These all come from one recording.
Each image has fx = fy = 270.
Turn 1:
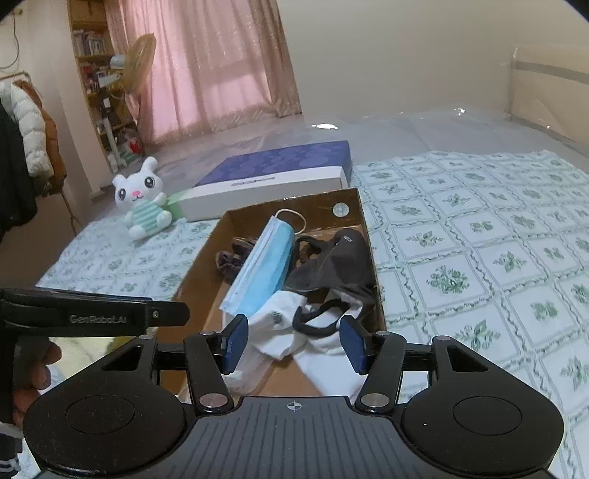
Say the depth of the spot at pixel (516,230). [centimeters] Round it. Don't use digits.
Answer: Thirty-two centimetres
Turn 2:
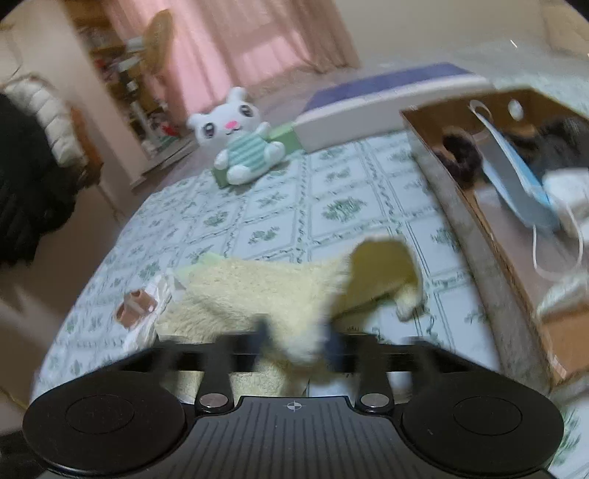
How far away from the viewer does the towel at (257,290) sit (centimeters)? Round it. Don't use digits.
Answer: Twenty centimetres
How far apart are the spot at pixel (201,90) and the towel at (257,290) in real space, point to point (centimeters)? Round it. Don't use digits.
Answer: Two hundred sixteen centimetres
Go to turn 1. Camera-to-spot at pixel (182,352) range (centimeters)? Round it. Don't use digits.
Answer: Eight centimetres
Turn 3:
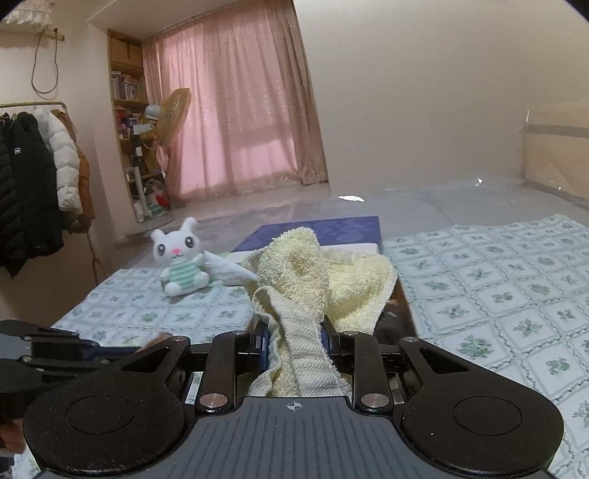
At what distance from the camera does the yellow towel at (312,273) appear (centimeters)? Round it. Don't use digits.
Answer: Fourteen centimetres
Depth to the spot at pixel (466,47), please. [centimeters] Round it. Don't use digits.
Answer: Ninety-seven centimetres
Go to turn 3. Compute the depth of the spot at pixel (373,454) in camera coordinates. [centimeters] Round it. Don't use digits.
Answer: Four centimetres
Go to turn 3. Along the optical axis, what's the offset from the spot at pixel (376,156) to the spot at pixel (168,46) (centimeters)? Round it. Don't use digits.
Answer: Forty-eight centimetres
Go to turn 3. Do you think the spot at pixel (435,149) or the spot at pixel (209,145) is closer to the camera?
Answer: The spot at pixel (435,149)
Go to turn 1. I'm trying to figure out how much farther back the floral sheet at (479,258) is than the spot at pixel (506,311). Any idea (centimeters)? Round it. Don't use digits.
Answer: Seven centimetres
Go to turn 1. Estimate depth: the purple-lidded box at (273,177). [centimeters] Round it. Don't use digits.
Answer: Fifty-three centimetres
